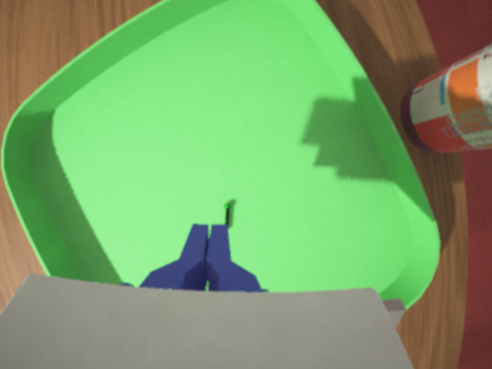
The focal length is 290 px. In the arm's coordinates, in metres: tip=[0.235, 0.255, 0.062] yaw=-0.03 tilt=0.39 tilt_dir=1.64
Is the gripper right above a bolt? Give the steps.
Bolt: pixel (227, 212)
Going straight down, the gripper lands at: (223, 218)
Offset right in the picture ~ 0.004 m
Offset up in the picture ~ 0.005 m
Picture right, in the arm's axes = (cos(yaw), sin(yaw)) = (cos(-0.03), sin(-0.03)) = (1.000, -0.030)
Picture up, in the arm's axes = (-sin(yaw), cos(yaw)) = (0.030, 1.000)
Move = offset right * picture right + offset up * picture up = 0.004 * (1.000, -0.030) + 0.005 * (0.030, 1.000) = (0.004, 0.005) m
New position = tip + move = (0.235, 0.255) + (0.004, 0.005) = (0.239, 0.260) m
Length of the move = sqrt(0.004**2 + 0.005**2) = 0.006 m
Lined up (within 0.02 m)? 0.006 < 0.02, so yes
